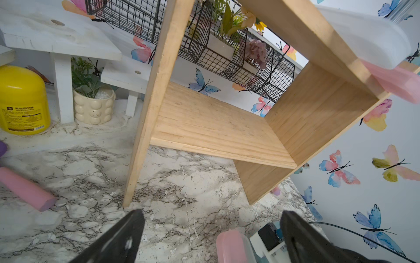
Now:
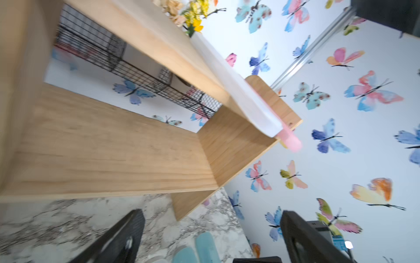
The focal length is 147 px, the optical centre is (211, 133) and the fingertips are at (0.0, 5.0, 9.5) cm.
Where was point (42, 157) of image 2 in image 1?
[166, 119]
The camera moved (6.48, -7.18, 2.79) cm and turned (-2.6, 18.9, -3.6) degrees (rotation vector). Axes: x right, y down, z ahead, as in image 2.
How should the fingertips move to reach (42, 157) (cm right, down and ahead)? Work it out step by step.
Match in image 1: (166, 119)
Lens distortion: small
With the camera's turn undone = (166, 119) rotated by (2.6, -18.9, 3.6) degrees = (105, 104)
Shift in x = 105 - 42 = 63 px
Pixels from centre = 105 - 211 = -106 px
Depth = (focal length × move right - pixels from centre × move ahead) / shift = (147 × 6.48 - (-106) × 2.79) / 63 = (952.56 - (-295.74)) / 63 = 1248.3 / 63 = 19.8 cm
Right of the camera ≈ -22.8 cm
Down from the camera ≈ 2.9 cm
From the fingertips = (right, down, depth) - fingertips = (-22.8, 2.9, 19.8) - (0.0, 5.0, 9.5) = (-22.8, -2.1, 10.3) cm
Between the fingers? no
